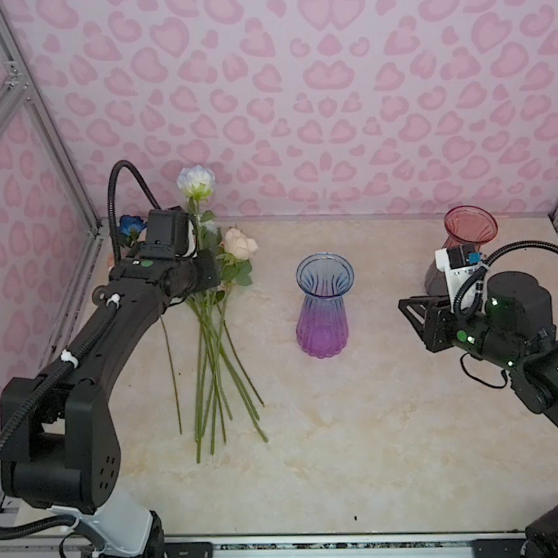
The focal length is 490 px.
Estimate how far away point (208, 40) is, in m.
0.927
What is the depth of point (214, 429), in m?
0.893
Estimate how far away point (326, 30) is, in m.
0.922
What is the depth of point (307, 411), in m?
0.915
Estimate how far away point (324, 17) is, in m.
0.905
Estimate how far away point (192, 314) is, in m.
1.050
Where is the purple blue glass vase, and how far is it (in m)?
(324, 279), 0.895 m
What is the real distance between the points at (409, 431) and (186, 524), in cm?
41.6
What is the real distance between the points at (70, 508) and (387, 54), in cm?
89.1
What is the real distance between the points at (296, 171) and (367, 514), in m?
0.736
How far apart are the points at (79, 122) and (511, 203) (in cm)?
104.2
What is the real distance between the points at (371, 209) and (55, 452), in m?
0.950
